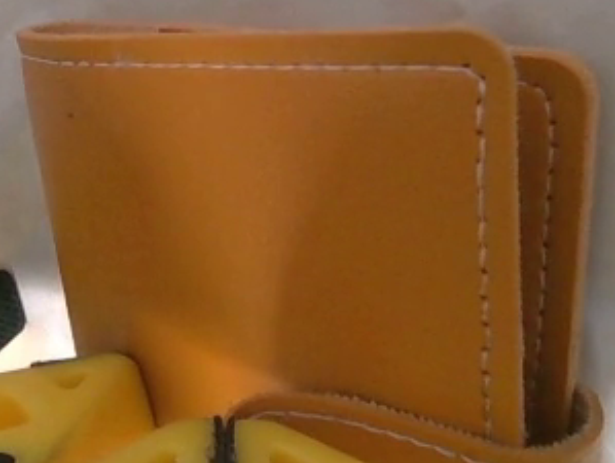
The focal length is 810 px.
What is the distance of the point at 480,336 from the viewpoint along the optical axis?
3.49 inches

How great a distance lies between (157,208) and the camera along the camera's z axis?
108 millimetres

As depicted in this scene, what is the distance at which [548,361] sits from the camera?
0.097 meters

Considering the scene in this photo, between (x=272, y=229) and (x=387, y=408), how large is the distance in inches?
0.97

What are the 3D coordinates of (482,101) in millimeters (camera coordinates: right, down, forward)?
(17, -13, 79)

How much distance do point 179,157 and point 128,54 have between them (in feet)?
0.049

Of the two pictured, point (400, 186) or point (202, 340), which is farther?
point (202, 340)

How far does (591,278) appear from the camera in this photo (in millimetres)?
100

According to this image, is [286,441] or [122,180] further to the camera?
[122,180]

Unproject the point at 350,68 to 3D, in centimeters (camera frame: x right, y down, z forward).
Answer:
(0.4, -1.7, 8.4)

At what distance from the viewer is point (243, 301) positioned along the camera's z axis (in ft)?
0.349

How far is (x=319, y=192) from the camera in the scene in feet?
0.303

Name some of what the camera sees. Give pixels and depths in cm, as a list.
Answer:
- clasp strap [428, 449]: 9.4 cm

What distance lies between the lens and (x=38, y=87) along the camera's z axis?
0.372 ft

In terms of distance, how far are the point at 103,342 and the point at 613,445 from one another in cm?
7.4

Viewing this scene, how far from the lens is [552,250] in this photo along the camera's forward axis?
0.300 feet

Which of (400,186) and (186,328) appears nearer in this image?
(400,186)
